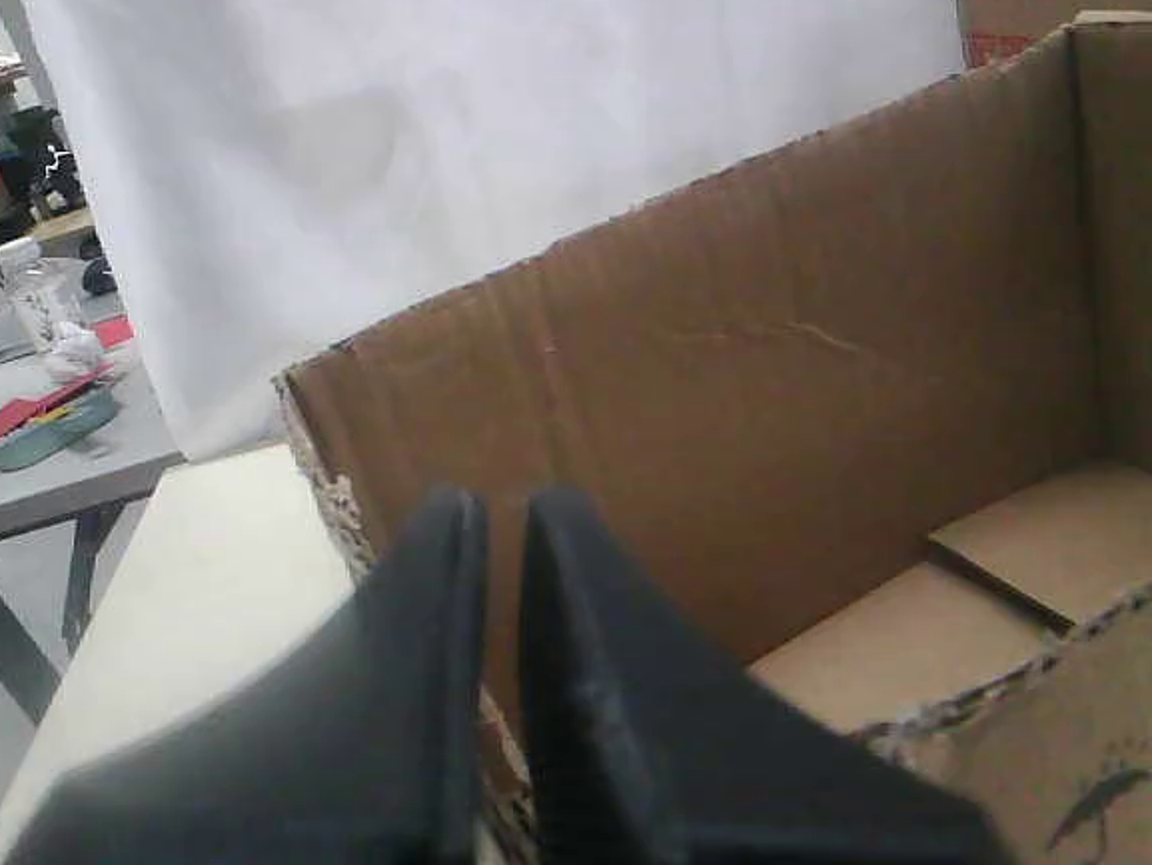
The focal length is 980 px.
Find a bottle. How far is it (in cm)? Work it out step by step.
Location: (40, 286)
Opposite edges: (17, 239), (59, 323)
Size in pixels = sqrt((59 - 17)^2 + (323 - 239)^2) = 94 px
Real size ≈ 12.2 cm
Depth = focal length * real size / size in pixels = 980 * 12.2 / 94 = 127.2 cm
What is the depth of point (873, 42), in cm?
67.9
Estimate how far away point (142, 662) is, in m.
0.555
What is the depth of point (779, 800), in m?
0.055
